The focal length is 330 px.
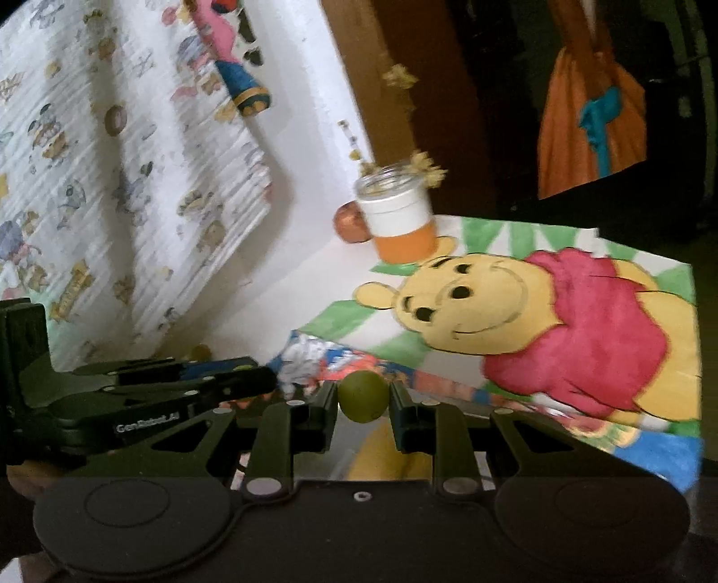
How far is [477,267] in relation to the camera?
1.155 ft

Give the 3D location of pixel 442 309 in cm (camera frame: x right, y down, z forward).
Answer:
(7.7, 0.0, 32.2)

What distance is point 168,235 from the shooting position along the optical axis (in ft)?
1.063

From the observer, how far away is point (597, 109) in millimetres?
558

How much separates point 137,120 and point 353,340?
34.3cm

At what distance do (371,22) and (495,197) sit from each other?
40.9 centimetres

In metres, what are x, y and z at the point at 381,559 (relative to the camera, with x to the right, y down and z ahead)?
(0.003, 0.036, 0.039)

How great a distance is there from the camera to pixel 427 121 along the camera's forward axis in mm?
415

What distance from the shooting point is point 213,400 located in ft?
0.552

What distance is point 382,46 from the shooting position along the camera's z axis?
328 millimetres

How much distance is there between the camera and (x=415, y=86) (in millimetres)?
381

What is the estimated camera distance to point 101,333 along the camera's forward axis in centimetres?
28.1

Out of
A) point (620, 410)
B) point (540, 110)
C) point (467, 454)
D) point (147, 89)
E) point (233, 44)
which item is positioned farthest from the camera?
point (540, 110)

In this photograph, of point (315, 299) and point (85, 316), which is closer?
point (85, 316)

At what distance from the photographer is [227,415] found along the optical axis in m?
0.088

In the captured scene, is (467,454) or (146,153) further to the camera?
(146,153)

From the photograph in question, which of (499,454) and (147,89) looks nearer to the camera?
(499,454)

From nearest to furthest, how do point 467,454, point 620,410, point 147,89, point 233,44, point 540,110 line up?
point 467,454 < point 620,410 < point 147,89 < point 233,44 < point 540,110

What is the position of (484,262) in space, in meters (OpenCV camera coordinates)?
(0.135, -0.052, 0.353)

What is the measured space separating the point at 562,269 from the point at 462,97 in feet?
1.193

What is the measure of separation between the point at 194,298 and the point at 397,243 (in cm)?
24.7

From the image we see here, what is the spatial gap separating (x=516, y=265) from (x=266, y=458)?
33.1 centimetres

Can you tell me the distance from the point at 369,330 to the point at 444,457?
10.32 inches
